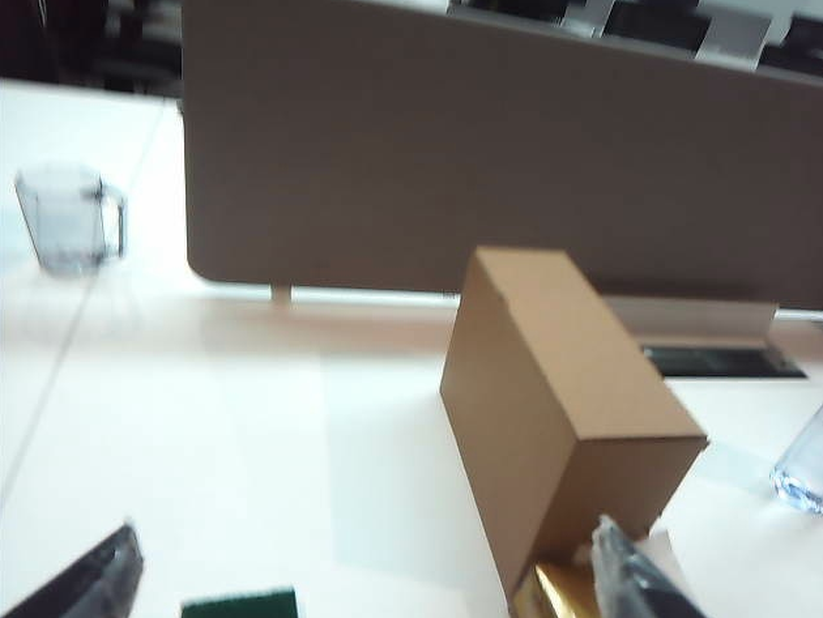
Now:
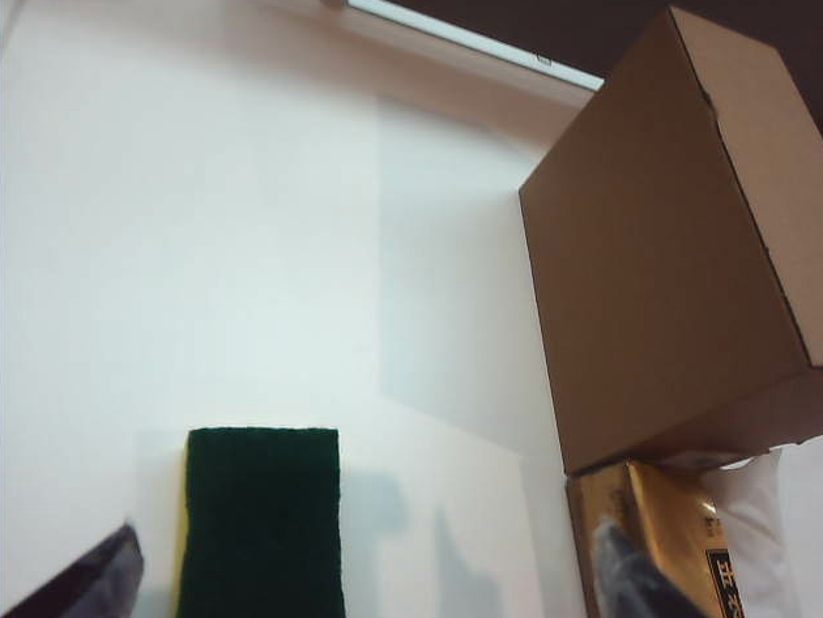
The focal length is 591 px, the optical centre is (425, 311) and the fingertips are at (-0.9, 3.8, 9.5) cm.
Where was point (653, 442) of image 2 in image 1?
[542, 541]
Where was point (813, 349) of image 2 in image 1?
[579, 430]
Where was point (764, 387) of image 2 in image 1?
[567, 465]
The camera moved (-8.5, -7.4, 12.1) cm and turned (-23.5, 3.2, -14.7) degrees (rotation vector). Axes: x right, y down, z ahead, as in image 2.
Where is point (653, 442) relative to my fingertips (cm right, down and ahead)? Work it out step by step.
Match in image 1: (542, 541)
Lens distortion: small
With the camera's turn undone = (542, 541) rotated by (23.5, -3.2, 14.7) degrees = (473, 306)
Parallax in x = 473 - 653 = -180 px
Pixels from centre = 473 - 425 = 48 px
Depth = (focal length × move right - pixels from centre × move ahead) / parallax = (591 × (-8.5) - 48 × 12.1) / (-180) = (-5023.5 - 580.8) / (-180) = -5604.3 / (-180) = 31.1 cm
Right of the camera = (x - centre x) × depth / focal length = (653 - 425) × 31.1 / 591 = 12.0 cm
Down from the camera = (y - centre y) × depth / focal length = (442 - 311) × 31.1 / 591 = 6.9 cm
From the fingertips = (right, down, depth) - fingertips = (12.0, 6.9, 31.1) - (-0.9, 3.8, 9.5) = (12.9, 3.1, 21.6) cm
Between the fingers? no
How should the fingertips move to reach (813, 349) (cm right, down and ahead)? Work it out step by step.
Match in image 1: (579, 430)
Lens distortion: small
With the camera's turn undone = (579, 430) rotated by (23.5, -3.2, 14.7) degrees = (539, 218)
Parallax in x = 539 - 813 = -274 px
Pixels from centre = 539 - 425 = 114 px
Depth = (focal length × move right - pixels from centre × move ahead) / parallax = (591 × (-8.5) - 114 × 12.1) / (-274) = (-5023.5 - 1379.4) / (-274) = -6402.9 / (-274) = 23.4 cm
Right of the camera ≈ 15.2 cm
Down from the camera ≈ 1.5 cm
From the fingertips = (right, down, depth) - fingertips = (15.2, 1.5, 23.4) - (-0.9, 3.8, 9.5) = (16.1, -2.3, 13.9) cm
Between the fingers? no
